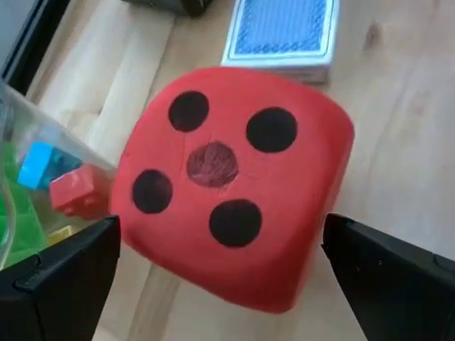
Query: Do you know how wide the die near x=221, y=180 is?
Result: 7.6 cm
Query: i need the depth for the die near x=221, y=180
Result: 10.3 cm
